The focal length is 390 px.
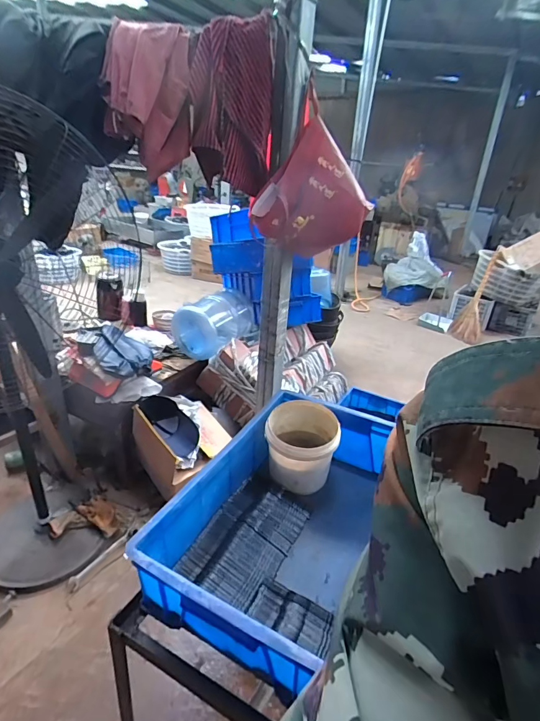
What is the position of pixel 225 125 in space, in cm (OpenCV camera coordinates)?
(-13.4, -70.6, 118.6)

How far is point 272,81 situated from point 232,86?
134 millimetres

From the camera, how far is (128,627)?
0.61 metres

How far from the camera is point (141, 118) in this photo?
109.5 cm

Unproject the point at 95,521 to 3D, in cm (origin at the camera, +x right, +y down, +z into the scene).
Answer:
(-67.5, 62.3, 152.2)

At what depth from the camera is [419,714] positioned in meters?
0.15

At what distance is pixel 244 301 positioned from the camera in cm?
216.5

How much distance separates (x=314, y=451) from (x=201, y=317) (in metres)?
1.27

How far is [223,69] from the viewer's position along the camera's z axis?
1105 mm

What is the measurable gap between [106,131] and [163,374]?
1.01 m

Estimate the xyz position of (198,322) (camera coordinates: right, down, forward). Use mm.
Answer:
(-356, -191, 1976)

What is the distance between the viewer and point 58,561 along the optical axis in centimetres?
143.2

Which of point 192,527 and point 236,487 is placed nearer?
point 192,527

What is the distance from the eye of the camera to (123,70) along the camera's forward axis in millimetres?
1112

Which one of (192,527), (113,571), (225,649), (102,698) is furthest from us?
(113,571)

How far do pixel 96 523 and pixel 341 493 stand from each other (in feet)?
3.62

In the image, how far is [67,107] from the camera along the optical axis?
1.17 meters

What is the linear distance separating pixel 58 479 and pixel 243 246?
1.42 metres

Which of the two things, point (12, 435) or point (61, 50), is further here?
point (12, 435)

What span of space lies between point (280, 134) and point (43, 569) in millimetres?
1692

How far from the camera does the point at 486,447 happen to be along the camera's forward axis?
15.7 centimetres

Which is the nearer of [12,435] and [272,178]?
[272,178]

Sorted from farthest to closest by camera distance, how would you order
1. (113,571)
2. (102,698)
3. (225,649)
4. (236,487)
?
(113,571) > (102,698) > (236,487) > (225,649)
